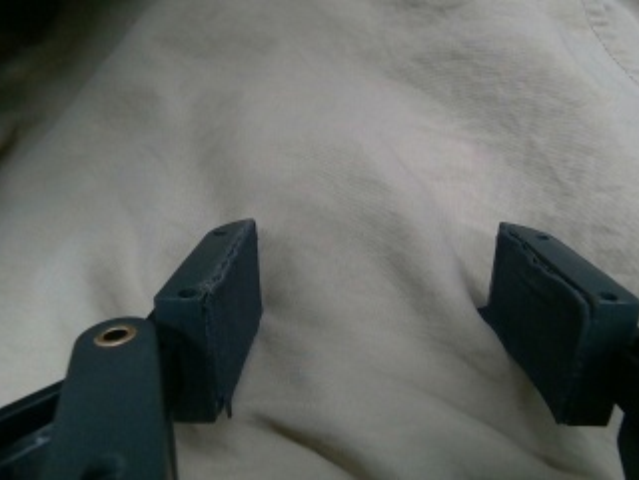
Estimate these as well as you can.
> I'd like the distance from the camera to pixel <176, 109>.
~0.150 m
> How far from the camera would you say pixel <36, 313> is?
~0.116 m
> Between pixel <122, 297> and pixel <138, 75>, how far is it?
~0.091 m
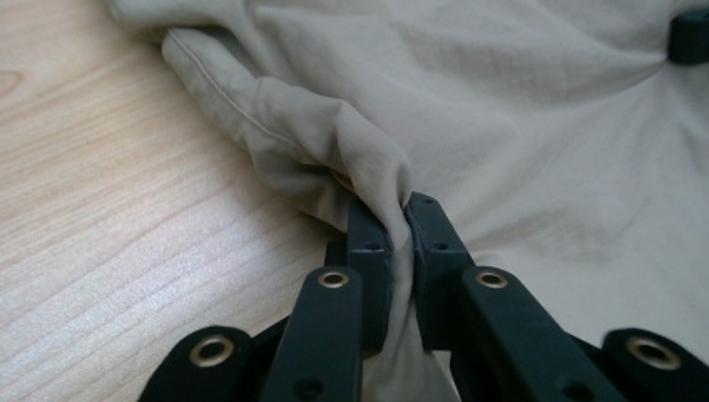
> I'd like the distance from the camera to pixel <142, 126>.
~0.155 m
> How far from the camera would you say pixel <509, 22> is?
~0.176 m
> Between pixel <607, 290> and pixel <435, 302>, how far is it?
~0.106 m
